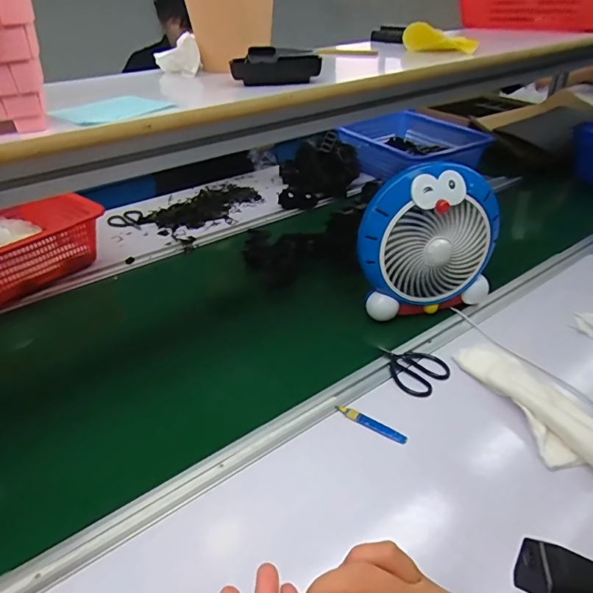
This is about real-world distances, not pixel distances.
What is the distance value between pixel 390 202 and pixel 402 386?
0.913ft

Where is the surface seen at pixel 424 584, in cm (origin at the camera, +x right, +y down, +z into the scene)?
(7.3, 16.4, 25.5)

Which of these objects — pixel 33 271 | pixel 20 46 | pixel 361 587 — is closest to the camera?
pixel 361 587

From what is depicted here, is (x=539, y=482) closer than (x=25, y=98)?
No

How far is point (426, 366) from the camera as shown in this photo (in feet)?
2.181

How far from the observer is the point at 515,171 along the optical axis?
4.058 ft

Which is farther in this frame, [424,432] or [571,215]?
[571,215]

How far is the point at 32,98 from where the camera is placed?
0.390 metres

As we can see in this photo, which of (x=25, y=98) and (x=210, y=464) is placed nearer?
(x=25, y=98)

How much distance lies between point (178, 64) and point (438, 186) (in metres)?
0.415

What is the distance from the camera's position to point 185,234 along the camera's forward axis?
103.2 cm

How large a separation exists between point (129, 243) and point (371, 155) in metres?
0.666

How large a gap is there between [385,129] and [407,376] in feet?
3.305

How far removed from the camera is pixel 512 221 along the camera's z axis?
1.318 m

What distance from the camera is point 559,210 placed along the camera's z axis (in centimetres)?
123.5

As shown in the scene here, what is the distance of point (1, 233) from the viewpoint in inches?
39.35

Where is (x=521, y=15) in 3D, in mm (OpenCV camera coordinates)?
(492, -614, 980)

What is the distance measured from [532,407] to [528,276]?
374mm

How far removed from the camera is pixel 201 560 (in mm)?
800

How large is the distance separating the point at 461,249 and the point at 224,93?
428mm

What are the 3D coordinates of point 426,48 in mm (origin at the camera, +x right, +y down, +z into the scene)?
(220, -420, 758)

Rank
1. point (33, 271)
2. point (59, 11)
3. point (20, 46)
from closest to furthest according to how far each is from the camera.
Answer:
point (20, 46) → point (33, 271) → point (59, 11)

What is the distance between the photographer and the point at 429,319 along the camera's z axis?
76.2 cm
